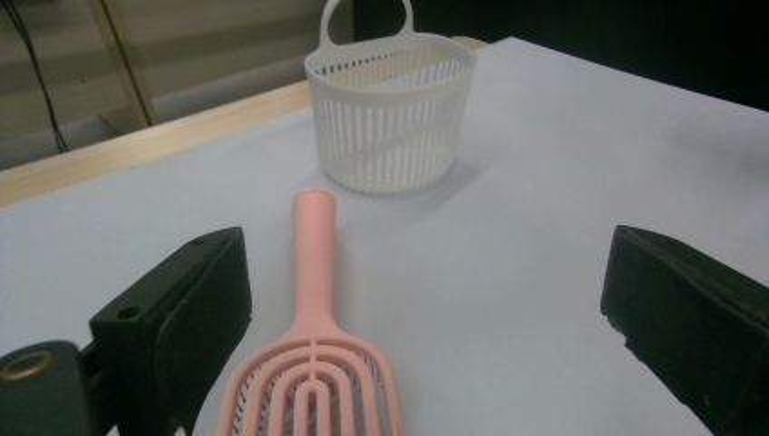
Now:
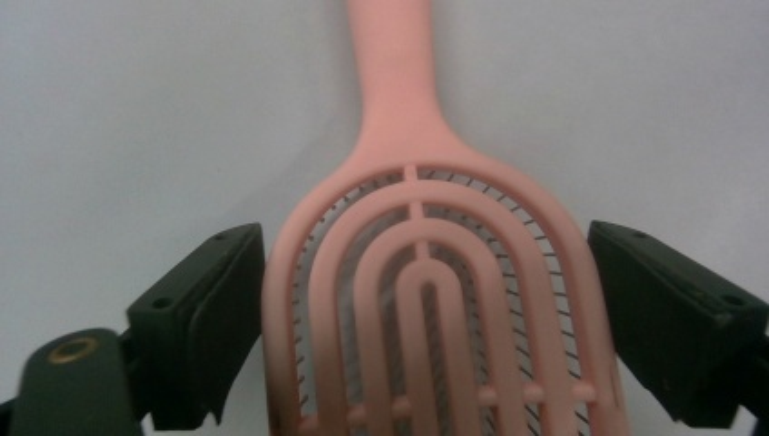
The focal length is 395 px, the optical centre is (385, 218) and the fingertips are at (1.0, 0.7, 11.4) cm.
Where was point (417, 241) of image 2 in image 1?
[310, 371]
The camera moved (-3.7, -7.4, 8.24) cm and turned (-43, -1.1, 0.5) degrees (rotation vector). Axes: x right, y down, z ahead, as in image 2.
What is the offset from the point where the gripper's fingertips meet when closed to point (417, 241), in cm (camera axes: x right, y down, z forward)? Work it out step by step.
Match in image 1: (310, 371)
Lens distortion: small
Corrected for the turn = (310, 371) rotated by (43, 1.1, -0.5) degrees = (318, 60)
Disparity in y = 60 - 241 = -181 px
Pixels from centre = 60 - 218 = -158 px
Depth = (focal length * move down - pixels from centre * move ahead) / disparity = (395 * (-7.4) - (-158) * 8.24) / (-181) = (-2923 - (-1301.92)) / (-181) = -1621.08 / (-181) = 9.0 cm
Right of the camera = (x - centre x) * depth / focal length = (417 - 385) * 9.0 / 395 = 0.7 cm
Down from the camera = (y - centre y) * depth / focal length = (241 - 218) * 9.0 / 395 = 0.5 cm
From the fingertips = (right, down, depth) - fingertips = (0.7, 0.5, 9.0) - (1.0, 0.7, 11.4) = (-0.3, -0.2, -2.4) cm
Would the fingertips close on that exact spot? yes
